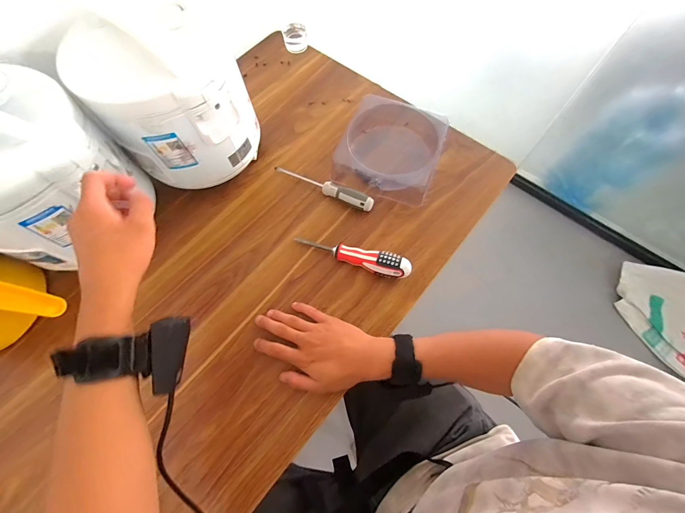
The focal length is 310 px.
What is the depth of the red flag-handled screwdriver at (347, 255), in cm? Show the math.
Edge pixels: (296, 241), (411, 264)
Actual span across the line of sight ~ 18.0 cm
Apparent span = sqrt((411 - 296)**2 + (264 - 241)**2) = 117 px
Depth = focal length * actual span / apparent span = 310 * 18.0 / 117 = 47.7 cm
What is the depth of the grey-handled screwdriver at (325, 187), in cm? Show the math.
Edge pixels: (276, 167), (373, 206)
Actual span across the line of sight ~ 17.8 cm
Apparent span = sqrt((373 - 276)**2 + (206 - 167)**2) = 105 px
Depth = focal length * actual span / apparent span = 310 * 17.8 / 105 = 52.6 cm
